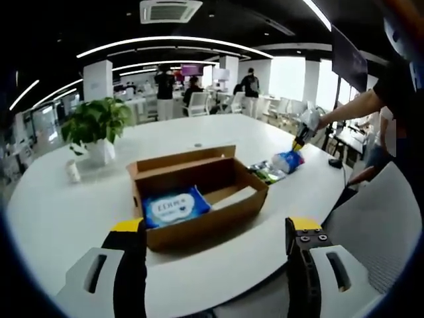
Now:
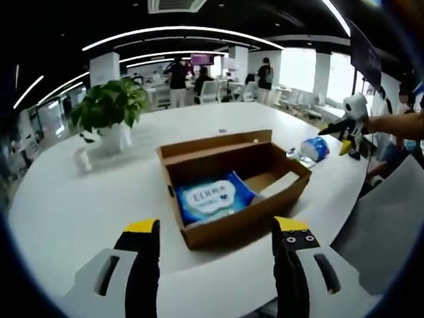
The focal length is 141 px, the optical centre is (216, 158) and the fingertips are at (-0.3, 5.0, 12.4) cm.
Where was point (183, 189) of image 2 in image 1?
[150, 200]
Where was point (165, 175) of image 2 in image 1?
[133, 189]
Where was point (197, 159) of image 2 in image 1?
[162, 175]
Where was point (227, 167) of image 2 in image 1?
[191, 181]
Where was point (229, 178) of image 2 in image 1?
[190, 192]
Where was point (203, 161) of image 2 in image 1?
[168, 176]
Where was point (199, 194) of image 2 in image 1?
[162, 205]
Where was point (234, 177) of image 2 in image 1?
[195, 191]
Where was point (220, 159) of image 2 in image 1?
[184, 175]
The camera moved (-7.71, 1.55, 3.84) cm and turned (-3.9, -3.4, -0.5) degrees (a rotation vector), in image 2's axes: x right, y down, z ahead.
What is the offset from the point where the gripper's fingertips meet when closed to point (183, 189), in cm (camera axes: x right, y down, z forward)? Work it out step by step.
Match in image 1: (150, 200)
Lens distortion: too large to triangulate
Depth by eye ≈ 30.6 cm
Right of the camera ≈ -7.5 cm
Down from the camera ≈ 6.8 cm
From the fingertips = (right, down, depth) - fingertips = (-7.5, 6.8, 30.6) - (-0.3, 5.0, 12.4) = (-7.2, 1.8, 18.2) cm
Between the fingers? no
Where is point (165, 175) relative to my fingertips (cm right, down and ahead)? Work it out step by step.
Match in image 1: (133, 189)
Lens distortion: too large to triangulate
Depth by eye ≈ 26.6 cm
Right of the camera ≈ -10.2 cm
Down from the camera ≈ 3.4 cm
From the fingertips = (right, down, depth) - fingertips = (-10.2, 3.4, 26.6) - (-0.3, 5.0, 12.4) = (-9.9, -1.6, 14.2) cm
Between the fingers? no
